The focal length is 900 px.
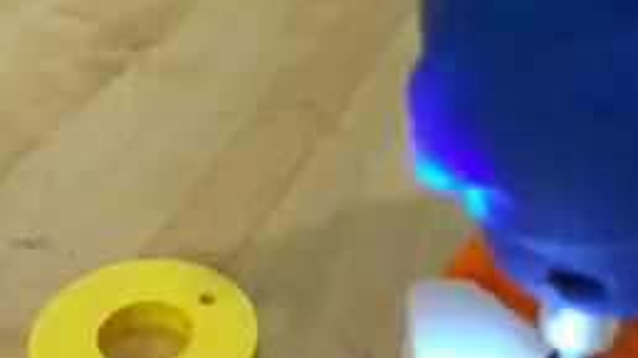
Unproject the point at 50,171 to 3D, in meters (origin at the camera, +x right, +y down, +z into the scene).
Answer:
(-0.138, -0.004, 0.475)

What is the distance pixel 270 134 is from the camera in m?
0.51

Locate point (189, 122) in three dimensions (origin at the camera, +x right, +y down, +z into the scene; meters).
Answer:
(-0.073, -0.032, 0.515)

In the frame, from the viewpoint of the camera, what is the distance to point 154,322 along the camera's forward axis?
0.38 m

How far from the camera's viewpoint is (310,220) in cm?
44.6

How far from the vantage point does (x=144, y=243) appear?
0.43 meters

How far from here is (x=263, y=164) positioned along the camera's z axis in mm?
484

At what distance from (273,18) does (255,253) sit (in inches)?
9.72

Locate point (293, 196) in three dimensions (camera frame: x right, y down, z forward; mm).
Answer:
(-13, 9, 462)

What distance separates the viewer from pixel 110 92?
53.8 centimetres

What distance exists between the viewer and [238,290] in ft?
1.26

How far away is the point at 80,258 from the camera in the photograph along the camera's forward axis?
42.0 cm

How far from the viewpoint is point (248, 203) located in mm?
456
